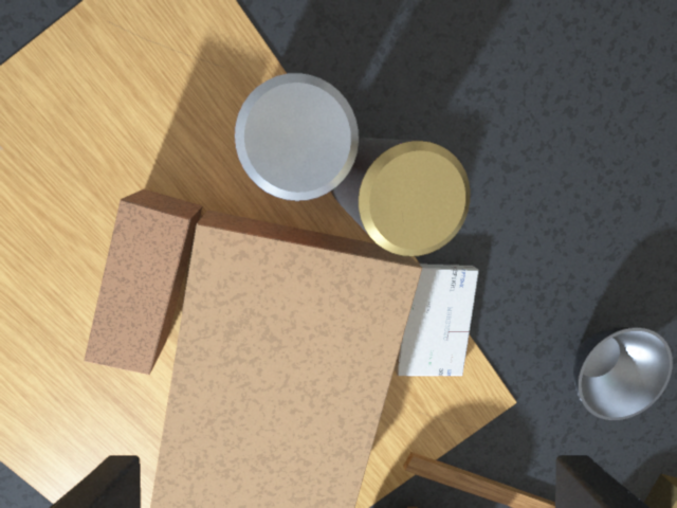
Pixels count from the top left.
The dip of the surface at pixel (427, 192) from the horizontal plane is 0°.
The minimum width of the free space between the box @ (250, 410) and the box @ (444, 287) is 0.6 centimetres.
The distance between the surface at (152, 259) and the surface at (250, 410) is 12.1 centimetres.
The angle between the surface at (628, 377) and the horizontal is 55°.
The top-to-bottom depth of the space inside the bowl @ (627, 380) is 3.2 centimetres.
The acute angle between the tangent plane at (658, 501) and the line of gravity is 0°.
